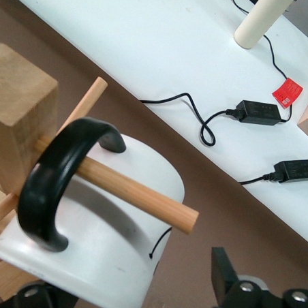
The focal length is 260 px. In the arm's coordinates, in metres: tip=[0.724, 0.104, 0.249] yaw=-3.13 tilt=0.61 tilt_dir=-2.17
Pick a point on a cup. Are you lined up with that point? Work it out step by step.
Cup: pixel (96, 230)
Where the gripper would land, going straight down: (149, 258)
Gap right in the picture ≈ -0.039 m
Gap up in the picture ≈ 0.010 m
Picture right, in the arm's axes = (cos(yaw), sin(yaw)) = (cos(-3.13), sin(-3.13)) = (-1.000, -0.012)
Picture up, in the arm's axes = (-sin(yaw), cos(yaw)) = (0.012, -1.000)
Move = gap right * picture right + gap up * picture up = -0.039 * (-1.000, -0.012) + 0.010 * (0.012, -1.000) = (0.039, -0.010) m
Target = tip + move = (0.724, 0.104) + (0.039, -0.010) = (0.763, 0.094) m
Distance to move = sqrt(0.039^2 + (-0.010)^2) = 0.040 m
Lined up (within 0.02 m)? 0.040 >= 0.02, so no
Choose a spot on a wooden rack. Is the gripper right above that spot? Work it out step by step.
Wooden rack: pixel (4, 94)
Where the gripper would land, going straight down: (149, 258)
Gap right in the picture ≈ -0.079 m
Gap up in the picture ≈ 0.050 m
Picture right, in the arm's axes = (cos(yaw), sin(yaw)) = (cos(-3.13), sin(-3.13)) = (-1.000, -0.012)
Picture up, in the arm's axes = (-sin(yaw), cos(yaw)) = (0.012, -1.000)
Move = gap right * picture right + gap up * picture up = -0.079 * (-1.000, -0.012) + 0.050 * (0.012, -1.000) = (0.080, -0.049) m
Target = tip + move = (0.724, 0.104) + (0.080, -0.049) = (0.804, 0.055) m
Distance to move = sqrt(0.080^2 + (-0.049)^2) = 0.094 m
Lined up (within 0.02 m)? 0.094 >= 0.02, so no
